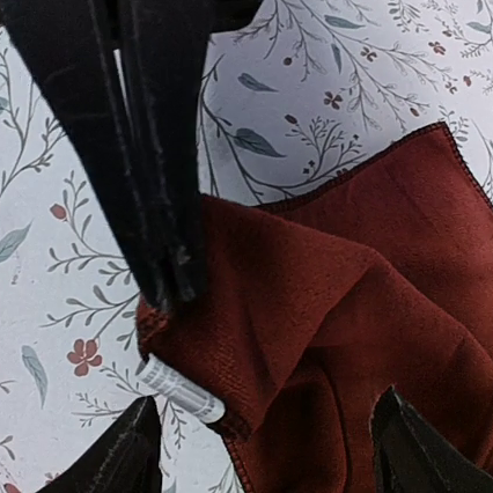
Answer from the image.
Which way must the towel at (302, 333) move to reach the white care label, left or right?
left
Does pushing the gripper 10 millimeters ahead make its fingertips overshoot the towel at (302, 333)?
nope
